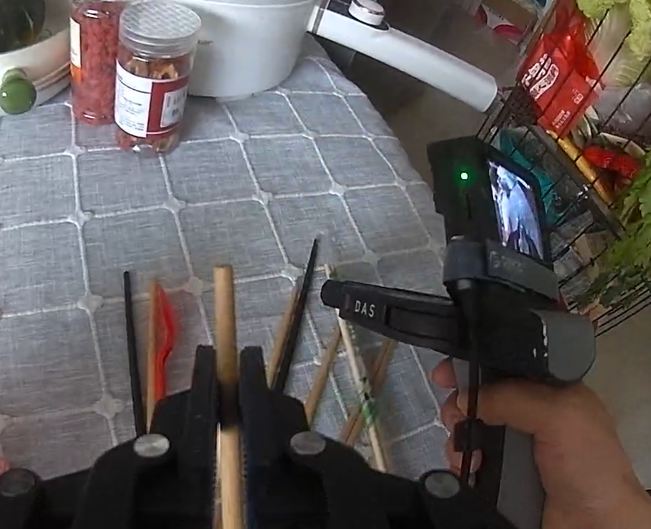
[request] Point 319,135 or point 149,401, farther from camera?
[reply] Point 319,135.
[request] Which one's nearer, point 149,304 or point 2,468?
[reply] Point 2,468.
[request] what depth is point 534,386 at
Roughly is fine.
[reply] 7 inches.
[request] Estimate the camera's range to point 311,107. Roughly is fine.
[reply] 17 inches.
